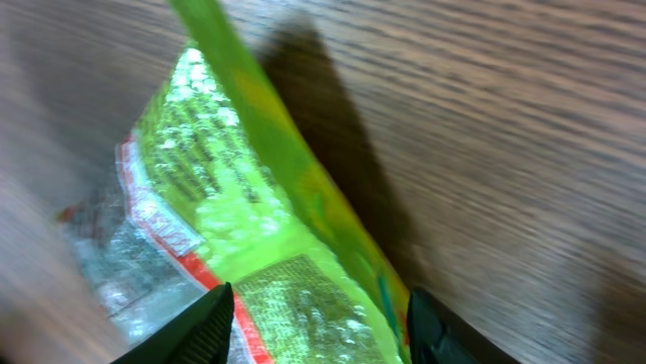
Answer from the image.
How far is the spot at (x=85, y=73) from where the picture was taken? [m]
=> Roughly 0.151 m.
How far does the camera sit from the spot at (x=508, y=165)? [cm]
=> 8.9 cm from the camera.
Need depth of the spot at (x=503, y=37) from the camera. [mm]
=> I'd say 82 mm.
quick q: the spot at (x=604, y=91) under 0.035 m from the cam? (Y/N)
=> N
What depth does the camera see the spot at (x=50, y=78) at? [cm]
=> The camera is 16.3 cm from the spot at (x=50, y=78).
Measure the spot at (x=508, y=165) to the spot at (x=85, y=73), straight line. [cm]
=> My estimate is 17.8 cm.
